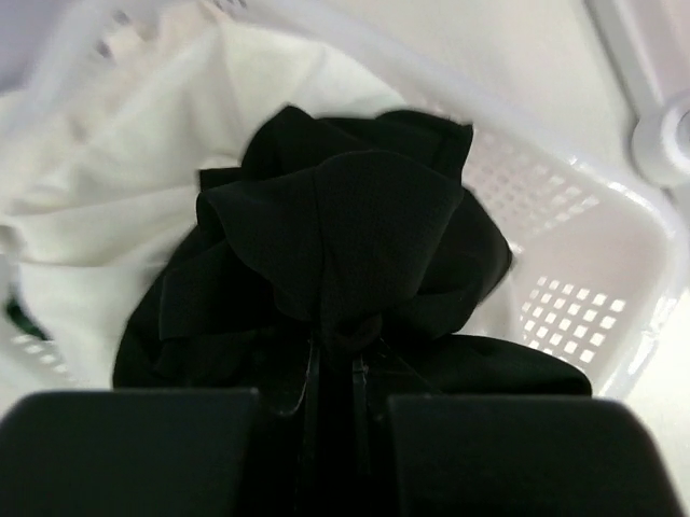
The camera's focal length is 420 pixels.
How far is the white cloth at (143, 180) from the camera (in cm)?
18.6
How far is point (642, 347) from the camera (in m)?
0.20
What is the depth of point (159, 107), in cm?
19.0
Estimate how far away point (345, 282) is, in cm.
10.0
